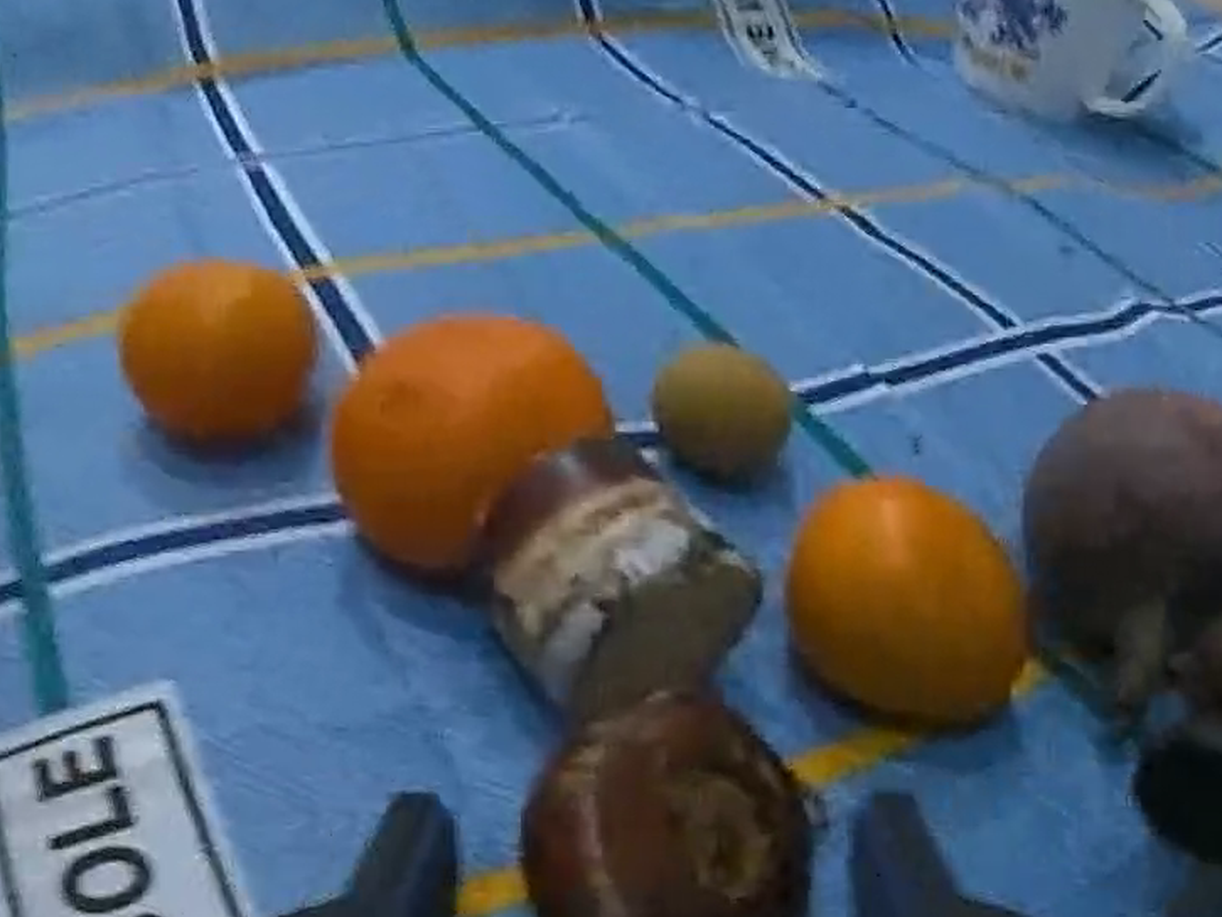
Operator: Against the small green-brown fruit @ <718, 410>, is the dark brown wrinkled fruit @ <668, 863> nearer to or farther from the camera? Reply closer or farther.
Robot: closer
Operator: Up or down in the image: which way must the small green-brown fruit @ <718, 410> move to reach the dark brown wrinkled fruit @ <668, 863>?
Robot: down
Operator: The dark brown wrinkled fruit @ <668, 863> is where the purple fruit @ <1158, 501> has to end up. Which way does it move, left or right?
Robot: left
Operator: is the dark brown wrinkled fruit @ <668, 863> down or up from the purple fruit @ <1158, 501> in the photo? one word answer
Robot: down
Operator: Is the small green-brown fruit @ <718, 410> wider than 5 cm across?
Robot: no
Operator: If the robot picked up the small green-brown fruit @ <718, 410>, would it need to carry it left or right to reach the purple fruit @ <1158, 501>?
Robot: right
